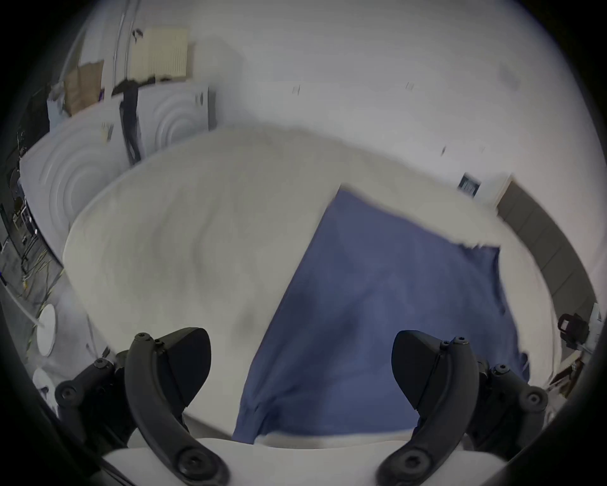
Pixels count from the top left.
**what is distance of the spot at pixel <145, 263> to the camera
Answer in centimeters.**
23 cm

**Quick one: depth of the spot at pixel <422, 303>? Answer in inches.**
10 in

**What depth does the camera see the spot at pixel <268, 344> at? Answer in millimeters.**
192 mm

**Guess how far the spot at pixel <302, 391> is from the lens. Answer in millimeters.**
157 mm

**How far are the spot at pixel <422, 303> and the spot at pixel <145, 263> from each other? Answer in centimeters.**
49 cm

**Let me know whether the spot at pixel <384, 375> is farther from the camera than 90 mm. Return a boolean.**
true

